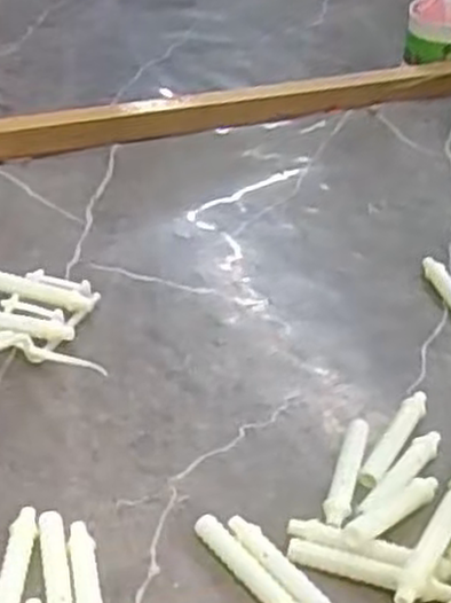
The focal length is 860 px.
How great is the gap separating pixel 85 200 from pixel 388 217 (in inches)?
11.01

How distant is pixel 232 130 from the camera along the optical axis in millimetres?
869

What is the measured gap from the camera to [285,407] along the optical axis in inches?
24.00

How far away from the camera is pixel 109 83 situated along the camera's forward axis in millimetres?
926

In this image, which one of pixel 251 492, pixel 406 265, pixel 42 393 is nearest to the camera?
pixel 251 492

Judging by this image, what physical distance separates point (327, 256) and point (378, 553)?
33.7 cm

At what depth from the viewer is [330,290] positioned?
2.390ft

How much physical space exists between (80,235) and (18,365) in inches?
7.02

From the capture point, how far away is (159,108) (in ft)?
2.752

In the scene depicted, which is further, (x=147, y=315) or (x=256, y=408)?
(x=147, y=315)

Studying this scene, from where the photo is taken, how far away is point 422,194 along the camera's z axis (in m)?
0.862

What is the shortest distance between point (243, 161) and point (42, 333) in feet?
1.040

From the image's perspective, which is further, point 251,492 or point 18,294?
point 18,294

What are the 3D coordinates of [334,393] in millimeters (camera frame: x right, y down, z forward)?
(77, 67, 623)

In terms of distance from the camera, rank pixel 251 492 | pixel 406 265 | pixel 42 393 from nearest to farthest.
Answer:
pixel 251 492 < pixel 42 393 < pixel 406 265

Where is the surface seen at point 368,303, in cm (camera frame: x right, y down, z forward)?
(11.4, 0.3, 71.6)

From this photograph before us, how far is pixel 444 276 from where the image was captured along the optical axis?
0.732 meters

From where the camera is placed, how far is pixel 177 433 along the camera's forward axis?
22.76 inches

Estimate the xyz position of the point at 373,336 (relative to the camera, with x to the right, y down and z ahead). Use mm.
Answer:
(113, 28, 680)

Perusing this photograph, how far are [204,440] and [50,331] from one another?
14.3cm

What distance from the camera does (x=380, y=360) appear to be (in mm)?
658

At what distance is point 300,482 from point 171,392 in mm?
117
